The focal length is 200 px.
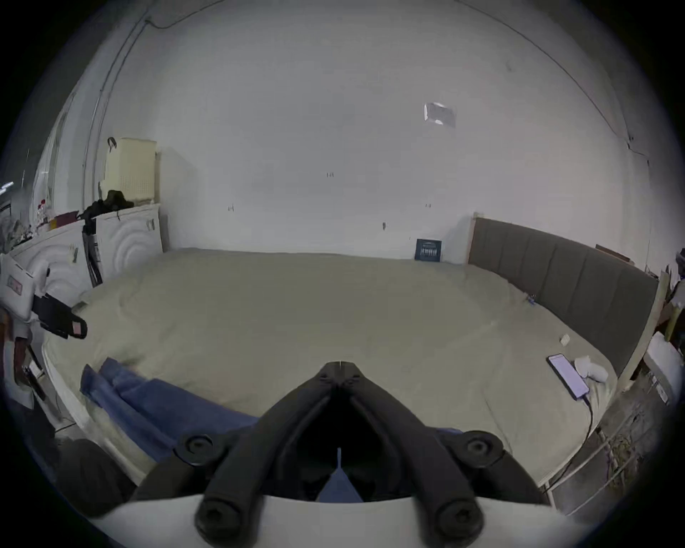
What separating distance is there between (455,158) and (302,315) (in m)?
1.302

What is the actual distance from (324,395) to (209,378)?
1.119 feet

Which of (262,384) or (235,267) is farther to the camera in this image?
(235,267)

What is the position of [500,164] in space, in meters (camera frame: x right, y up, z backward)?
(1.132, 0.790, -1.029)

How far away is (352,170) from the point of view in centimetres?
109.1

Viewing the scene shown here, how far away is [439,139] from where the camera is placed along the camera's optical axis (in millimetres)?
1006

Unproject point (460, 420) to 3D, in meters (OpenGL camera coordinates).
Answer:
(0.193, -0.238, -0.238)

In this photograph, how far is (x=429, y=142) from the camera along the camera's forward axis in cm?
101.5

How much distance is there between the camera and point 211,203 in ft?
3.720

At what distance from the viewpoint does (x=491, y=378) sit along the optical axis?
30.9 centimetres

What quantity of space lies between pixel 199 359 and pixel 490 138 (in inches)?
73.33

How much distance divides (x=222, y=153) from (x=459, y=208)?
63.23 inches

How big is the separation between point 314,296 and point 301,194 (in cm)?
75.6

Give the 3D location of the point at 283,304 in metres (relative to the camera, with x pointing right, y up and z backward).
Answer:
(-0.174, -0.087, -0.572)

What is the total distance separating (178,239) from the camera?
120.9cm

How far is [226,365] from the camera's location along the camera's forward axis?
0.321 metres

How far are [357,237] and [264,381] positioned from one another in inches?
40.71

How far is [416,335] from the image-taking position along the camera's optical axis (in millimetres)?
462

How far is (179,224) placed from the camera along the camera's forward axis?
117.2cm

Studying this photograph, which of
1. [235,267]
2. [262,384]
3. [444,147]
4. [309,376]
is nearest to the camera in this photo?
[262,384]

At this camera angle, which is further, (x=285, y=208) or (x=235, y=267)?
(x=285, y=208)

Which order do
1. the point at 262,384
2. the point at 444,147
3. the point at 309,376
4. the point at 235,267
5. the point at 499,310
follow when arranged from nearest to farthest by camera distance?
the point at 262,384 < the point at 309,376 < the point at 499,310 < the point at 235,267 < the point at 444,147

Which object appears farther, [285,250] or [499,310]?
[285,250]
